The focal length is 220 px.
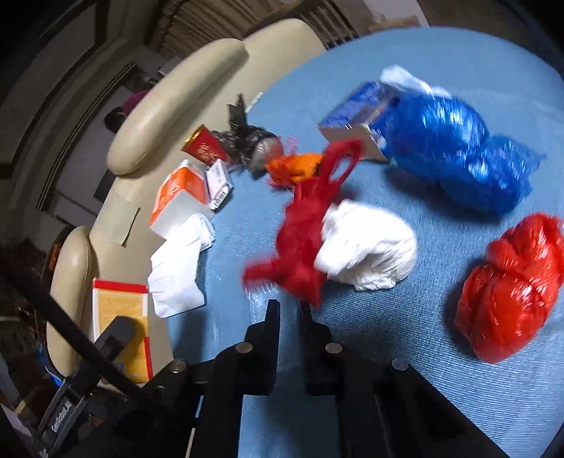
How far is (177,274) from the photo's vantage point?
0.262 meters

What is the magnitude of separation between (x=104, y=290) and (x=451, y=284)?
0.751 feet

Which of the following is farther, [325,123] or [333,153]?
[325,123]

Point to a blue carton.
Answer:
(356, 113)

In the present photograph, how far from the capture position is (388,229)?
0.105 m

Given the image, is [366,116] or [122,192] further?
[122,192]

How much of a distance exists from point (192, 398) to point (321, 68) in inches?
22.43

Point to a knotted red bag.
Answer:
[511, 289]

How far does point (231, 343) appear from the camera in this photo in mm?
190

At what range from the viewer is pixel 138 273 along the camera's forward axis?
482 mm

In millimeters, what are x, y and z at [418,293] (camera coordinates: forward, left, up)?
(112, -81, -27)

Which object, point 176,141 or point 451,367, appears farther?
point 176,141

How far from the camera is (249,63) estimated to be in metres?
0.469

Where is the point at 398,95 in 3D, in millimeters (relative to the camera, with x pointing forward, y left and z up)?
(133, -98, 132)

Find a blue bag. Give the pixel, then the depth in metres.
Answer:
(455, 148), 0.082 metres

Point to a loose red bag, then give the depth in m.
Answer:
(307,226), 0.122 m

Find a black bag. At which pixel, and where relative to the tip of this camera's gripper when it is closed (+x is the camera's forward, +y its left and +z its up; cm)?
(254, 141), offset (12.8, 4.1, 17.6)

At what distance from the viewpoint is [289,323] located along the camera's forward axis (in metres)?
0.162

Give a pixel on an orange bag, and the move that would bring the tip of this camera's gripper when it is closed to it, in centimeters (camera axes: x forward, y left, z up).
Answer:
(293, 167), offset (7.1, -0.7, 11.5)

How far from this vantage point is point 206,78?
15.94 inches

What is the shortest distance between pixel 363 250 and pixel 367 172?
10.4cm

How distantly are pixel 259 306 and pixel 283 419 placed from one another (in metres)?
0.100

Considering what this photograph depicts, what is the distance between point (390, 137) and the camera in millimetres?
125
